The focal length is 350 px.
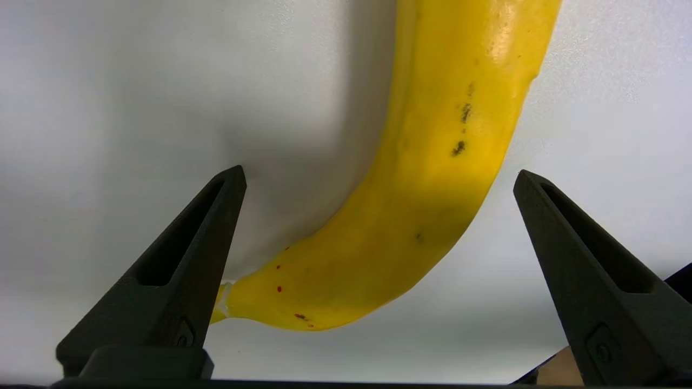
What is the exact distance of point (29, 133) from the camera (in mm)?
118

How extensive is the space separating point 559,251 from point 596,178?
68mm

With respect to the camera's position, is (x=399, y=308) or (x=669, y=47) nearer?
(x=669, y=47)

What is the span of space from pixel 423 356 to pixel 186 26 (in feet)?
0.692

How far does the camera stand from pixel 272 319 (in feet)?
0.433

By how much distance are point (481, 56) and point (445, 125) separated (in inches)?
0.65

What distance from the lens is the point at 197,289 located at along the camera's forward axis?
0.287 feet

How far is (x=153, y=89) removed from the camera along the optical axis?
11.2 centimetres

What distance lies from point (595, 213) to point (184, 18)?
17.7cm

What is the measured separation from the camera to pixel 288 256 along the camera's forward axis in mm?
133

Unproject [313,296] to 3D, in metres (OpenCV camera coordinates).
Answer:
(-0.012, 0.034, 0.123)

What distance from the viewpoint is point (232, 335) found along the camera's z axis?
0.193m

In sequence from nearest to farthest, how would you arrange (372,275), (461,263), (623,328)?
(623,328) → (372,275) → (461,263)

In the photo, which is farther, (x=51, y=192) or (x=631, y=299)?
(x=51, y=192)

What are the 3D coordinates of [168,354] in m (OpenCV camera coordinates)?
(-0.032, 0.027, 0.062)

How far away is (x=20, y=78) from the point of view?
0.107m

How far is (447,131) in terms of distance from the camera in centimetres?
8.4
